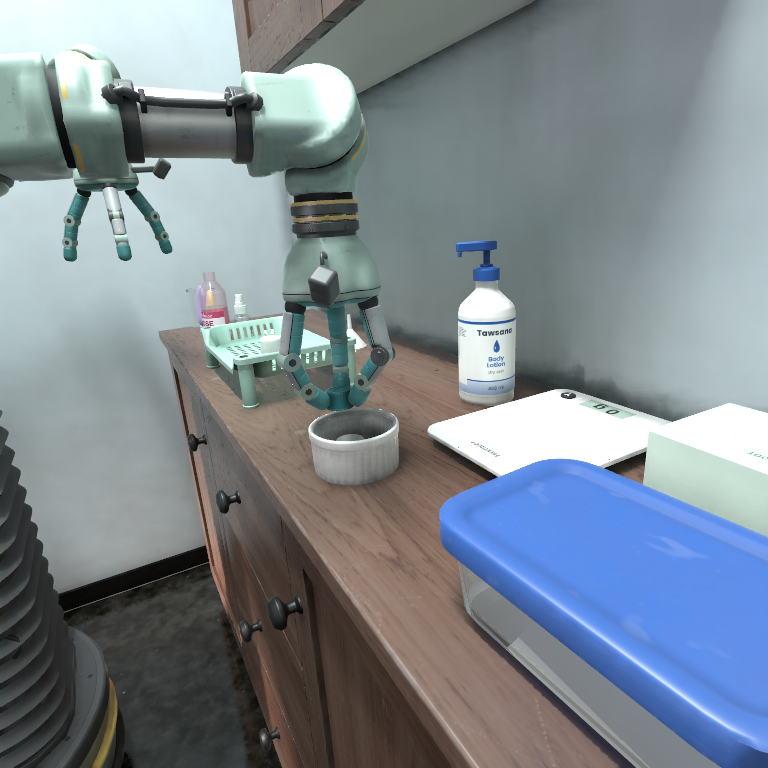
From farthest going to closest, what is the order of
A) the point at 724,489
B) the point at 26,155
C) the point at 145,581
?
the point at 145,581 → the point at 724,489 → the point at 26,155

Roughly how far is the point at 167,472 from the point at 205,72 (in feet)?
3.684

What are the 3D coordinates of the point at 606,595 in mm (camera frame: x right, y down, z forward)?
(105, 99, 241)

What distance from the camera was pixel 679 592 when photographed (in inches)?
9.45

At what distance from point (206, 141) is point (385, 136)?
0.682 metres

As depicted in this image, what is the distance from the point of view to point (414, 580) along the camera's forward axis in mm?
356

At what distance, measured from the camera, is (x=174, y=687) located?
1.229m

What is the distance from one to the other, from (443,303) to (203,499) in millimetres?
852

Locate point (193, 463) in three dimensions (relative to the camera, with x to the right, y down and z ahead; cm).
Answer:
(-50.4, 21.0, 135.8)

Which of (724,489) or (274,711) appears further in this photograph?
(274,711)

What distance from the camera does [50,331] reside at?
132.2cm

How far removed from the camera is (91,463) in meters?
1.447

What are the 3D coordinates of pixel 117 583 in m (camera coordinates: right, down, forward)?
(-0.808, 0.605, 1.554)

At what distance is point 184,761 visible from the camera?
3.466 feet

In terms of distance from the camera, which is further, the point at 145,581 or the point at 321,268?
the point at 145,581

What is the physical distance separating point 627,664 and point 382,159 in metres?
0.989

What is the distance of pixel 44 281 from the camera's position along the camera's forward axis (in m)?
1.290

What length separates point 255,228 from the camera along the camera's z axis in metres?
1.506

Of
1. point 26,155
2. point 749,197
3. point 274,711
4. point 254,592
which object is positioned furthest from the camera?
point 274,711

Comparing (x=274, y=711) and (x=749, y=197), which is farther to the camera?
(x=274, y=711)

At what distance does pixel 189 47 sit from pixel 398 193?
796 millimetres

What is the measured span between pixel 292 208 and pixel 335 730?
0.534 metres

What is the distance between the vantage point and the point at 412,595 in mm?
342
